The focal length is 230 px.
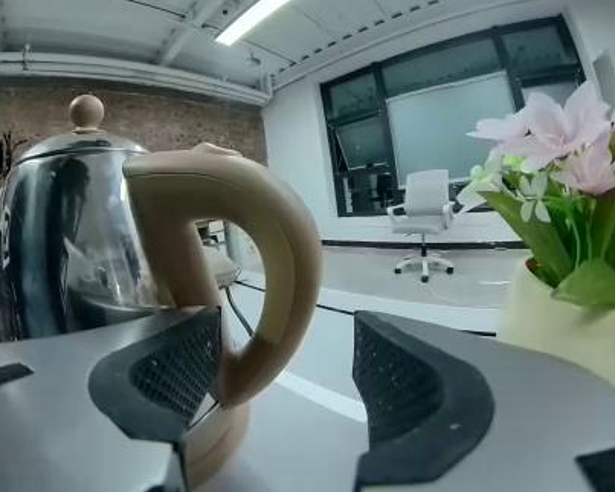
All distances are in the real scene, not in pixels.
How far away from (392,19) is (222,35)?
2.100 m

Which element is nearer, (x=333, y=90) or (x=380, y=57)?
(x=380, y=57)

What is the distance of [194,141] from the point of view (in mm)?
2650

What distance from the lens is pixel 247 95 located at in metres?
2.927

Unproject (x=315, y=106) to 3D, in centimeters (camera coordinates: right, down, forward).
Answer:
(14.8, -204.1, 299.6)

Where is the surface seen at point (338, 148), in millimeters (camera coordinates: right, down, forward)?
(495, -1477, 3336)

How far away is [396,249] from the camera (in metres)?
2.932

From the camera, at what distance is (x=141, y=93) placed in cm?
196.0

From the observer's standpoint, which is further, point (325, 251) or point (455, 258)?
point (325, 251)

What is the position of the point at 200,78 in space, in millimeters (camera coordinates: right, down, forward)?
(-1306, -2024, 2165)

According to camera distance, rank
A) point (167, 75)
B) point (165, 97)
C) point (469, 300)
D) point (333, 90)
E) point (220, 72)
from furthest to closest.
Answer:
point (333, 90) > point (220, 72) > point (165, 97) > point (167, 75) > point (469, 300)

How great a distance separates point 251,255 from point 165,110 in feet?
7.210

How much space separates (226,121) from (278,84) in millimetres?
1063

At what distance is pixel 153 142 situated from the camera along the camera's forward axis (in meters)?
2.214

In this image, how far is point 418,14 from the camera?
1748 mm

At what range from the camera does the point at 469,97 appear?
2.175 metres

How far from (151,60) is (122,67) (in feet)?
2.308

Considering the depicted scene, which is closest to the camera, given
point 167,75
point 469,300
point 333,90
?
point 469,300

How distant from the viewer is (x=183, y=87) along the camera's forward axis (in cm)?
228.1

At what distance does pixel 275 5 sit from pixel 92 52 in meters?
2.249

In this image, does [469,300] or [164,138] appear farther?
[164,138]

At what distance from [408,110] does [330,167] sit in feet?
4.454

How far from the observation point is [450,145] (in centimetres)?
252.2
